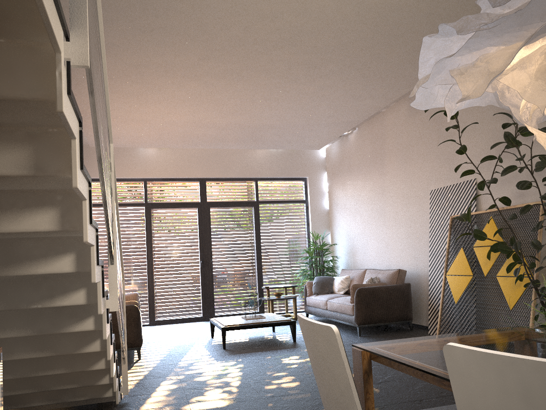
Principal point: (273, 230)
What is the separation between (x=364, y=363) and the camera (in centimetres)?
218

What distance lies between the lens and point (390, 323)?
6.86 metres

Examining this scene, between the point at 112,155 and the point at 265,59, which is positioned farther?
the point at 265,59

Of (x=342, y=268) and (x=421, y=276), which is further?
(x=342, y=268)

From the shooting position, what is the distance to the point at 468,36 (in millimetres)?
1655

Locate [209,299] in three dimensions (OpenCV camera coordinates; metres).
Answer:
(-1.28, 1.38, 9.58)

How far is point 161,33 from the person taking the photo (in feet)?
15.2

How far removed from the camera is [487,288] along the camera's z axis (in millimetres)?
5358

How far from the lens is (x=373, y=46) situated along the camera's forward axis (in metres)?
5.17

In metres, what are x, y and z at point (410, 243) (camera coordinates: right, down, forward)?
(2.13, 0.19, 7.29)

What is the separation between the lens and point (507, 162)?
534cm

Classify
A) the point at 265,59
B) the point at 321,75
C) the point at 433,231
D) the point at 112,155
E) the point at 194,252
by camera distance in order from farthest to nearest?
1. the point at 194,252
2. the point at 433,231
3. the point at 321,75
4. the point at 265,59
5. the point at 112,155

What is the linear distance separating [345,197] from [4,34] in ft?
27.8

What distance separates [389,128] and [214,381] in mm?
5125

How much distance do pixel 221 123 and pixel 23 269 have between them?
233 inches

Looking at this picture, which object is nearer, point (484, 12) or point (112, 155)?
point (484, 12)

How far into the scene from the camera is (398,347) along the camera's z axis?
2.15m

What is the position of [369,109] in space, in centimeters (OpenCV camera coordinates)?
(151, -190, 742)

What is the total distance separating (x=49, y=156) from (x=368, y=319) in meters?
5.72

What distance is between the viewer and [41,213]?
1891mm

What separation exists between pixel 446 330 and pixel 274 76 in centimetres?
383

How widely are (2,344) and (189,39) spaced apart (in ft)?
11.0

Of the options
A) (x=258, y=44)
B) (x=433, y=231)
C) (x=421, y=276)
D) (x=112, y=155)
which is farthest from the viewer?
(x=421, y=276)
